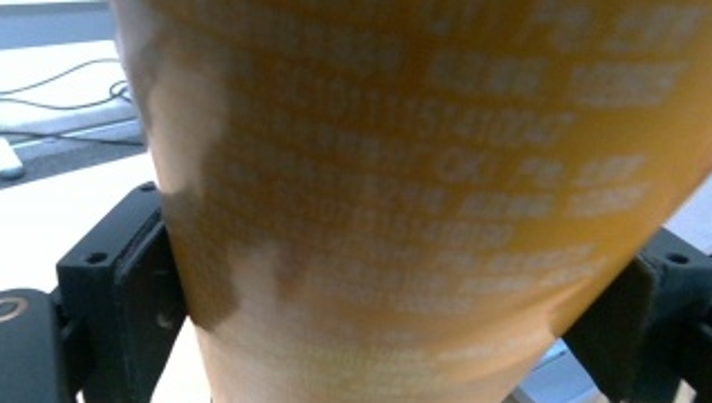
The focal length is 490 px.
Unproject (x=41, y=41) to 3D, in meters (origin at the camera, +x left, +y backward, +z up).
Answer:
(1.070, -1.602, 0.545)

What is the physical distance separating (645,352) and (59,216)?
43.1 centimetres

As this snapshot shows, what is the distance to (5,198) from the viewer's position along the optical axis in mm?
398

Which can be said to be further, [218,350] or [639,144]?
[218,350]

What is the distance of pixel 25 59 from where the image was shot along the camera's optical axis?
2.04 m

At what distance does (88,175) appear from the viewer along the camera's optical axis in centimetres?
44.6

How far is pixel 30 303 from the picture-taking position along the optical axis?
0.07 meters

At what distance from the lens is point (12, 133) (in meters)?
1.50

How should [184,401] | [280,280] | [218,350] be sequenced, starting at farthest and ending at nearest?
1. [184,401]
2. [218,350]
3. [280,280]

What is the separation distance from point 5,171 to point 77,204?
4.027 ft

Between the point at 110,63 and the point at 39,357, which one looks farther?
the point at 110,63

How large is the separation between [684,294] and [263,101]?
0.236ft

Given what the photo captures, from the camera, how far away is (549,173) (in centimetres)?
4.7

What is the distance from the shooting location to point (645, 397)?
84mm

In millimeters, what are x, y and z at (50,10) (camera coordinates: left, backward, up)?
(1021, -1577, 640)

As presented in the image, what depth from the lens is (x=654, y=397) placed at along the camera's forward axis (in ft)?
0.28

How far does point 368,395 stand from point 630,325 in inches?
1.80

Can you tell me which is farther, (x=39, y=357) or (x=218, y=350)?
(x=218, y=350)

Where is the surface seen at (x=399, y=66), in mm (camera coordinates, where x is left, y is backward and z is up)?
(-4, -41, 11)

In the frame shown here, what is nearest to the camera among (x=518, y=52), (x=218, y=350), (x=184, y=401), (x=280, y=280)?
(x=518, y=52)

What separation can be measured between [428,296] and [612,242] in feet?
0.07

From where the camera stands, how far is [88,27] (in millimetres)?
1697

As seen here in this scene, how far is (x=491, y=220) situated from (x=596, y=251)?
17 millimetres
